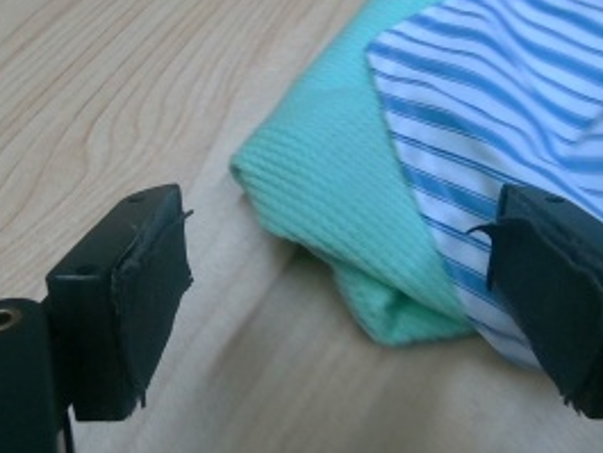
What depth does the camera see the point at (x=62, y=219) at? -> Around 0.138 metres.
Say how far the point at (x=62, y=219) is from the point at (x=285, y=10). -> Around 0.101 metres.
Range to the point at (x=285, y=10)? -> Around 0.171 metres.
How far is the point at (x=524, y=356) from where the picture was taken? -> Around 0.104 metres.
